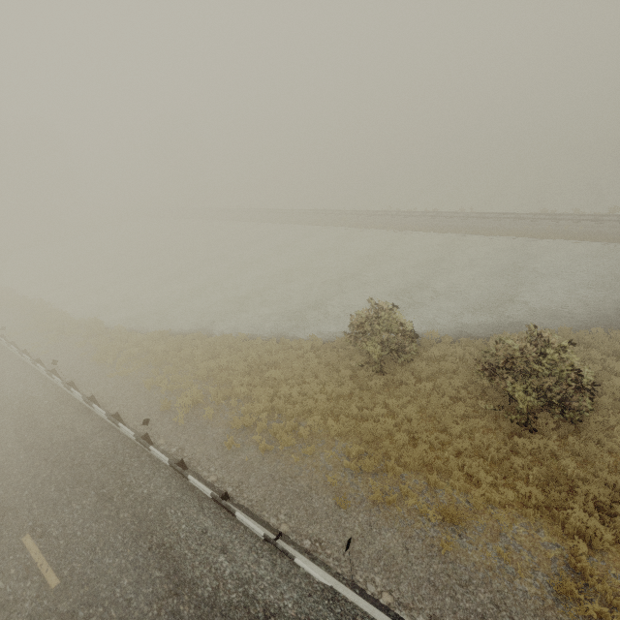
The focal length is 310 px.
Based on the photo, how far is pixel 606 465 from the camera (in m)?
9.19

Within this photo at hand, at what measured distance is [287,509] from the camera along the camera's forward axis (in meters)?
9.05

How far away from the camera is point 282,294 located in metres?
22.8

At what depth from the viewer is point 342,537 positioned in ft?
27.0

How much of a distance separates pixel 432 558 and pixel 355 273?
1900cm

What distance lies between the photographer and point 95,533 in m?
8.85

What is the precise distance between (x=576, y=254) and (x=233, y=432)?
1017 inches

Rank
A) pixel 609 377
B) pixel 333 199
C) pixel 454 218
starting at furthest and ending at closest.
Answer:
1. pixel 333 199
2. pixel 454 218
3. pixel 609 377

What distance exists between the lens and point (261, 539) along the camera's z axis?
8.29 meters

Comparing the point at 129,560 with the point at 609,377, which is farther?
the point at 609,377

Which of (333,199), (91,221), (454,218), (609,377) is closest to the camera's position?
(609,377)

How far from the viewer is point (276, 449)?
10.8 metres

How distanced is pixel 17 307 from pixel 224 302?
17727mm

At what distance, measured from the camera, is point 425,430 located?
36.0 ft

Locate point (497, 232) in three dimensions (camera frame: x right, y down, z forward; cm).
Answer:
(1640, -682, 2712)

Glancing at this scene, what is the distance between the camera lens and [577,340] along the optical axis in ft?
45.9

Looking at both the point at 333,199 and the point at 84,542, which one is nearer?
the point at 84,542
